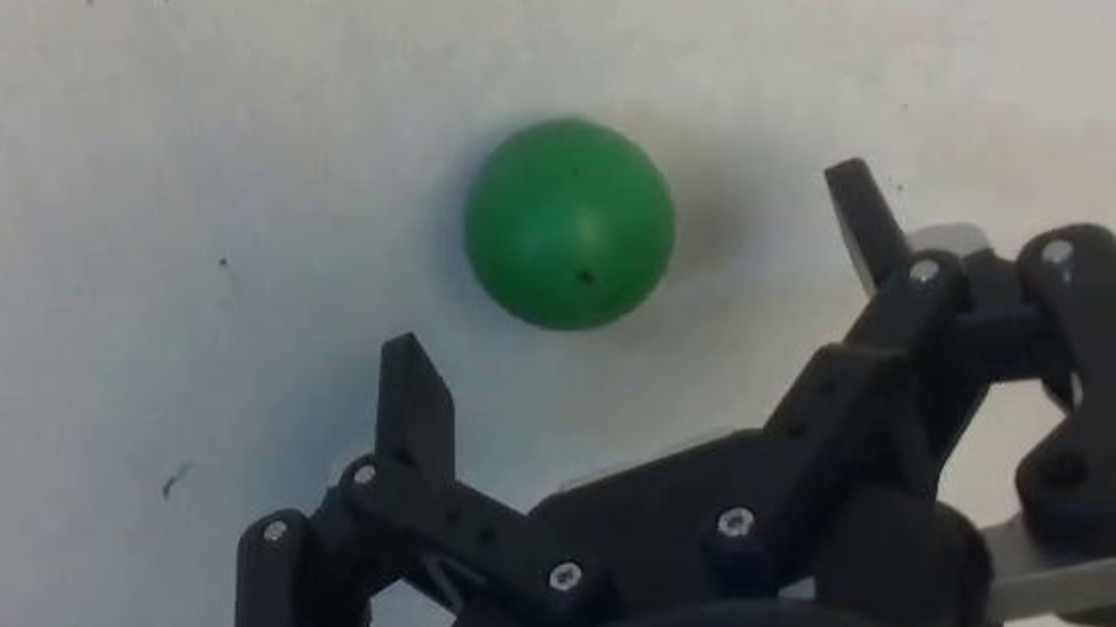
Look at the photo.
<question>I'd like to know the width of the green ball.
A: 125 millimetres
B: 44 millimetres
C: 74 millimetres
D: 211 millimetres</question>
<answer>B</answer>
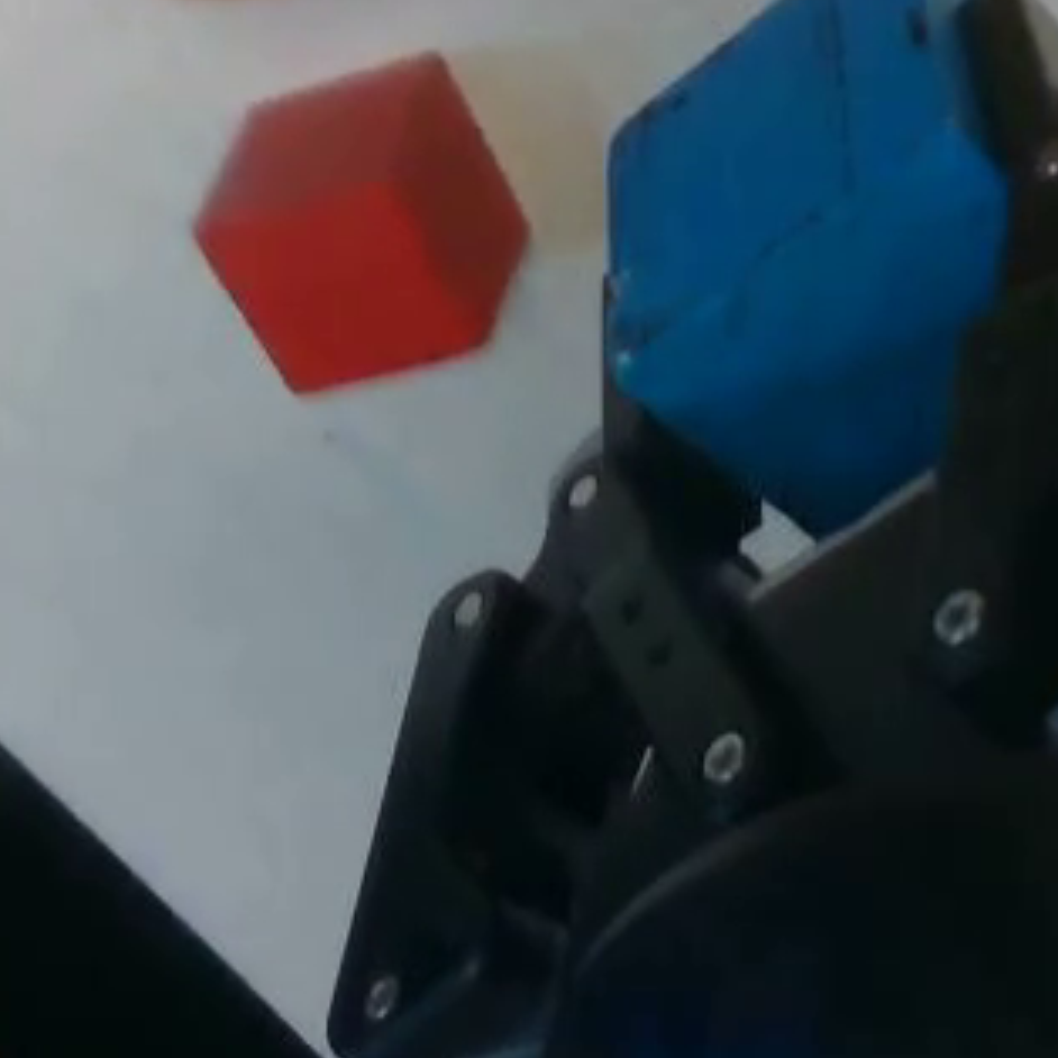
<question>I'd like to know the width of the red cube.
A: 148 millimetres
B: 31 millimetres
C: 67 millimetres
D: 324 millimetres</question>
<answer>C</answer>
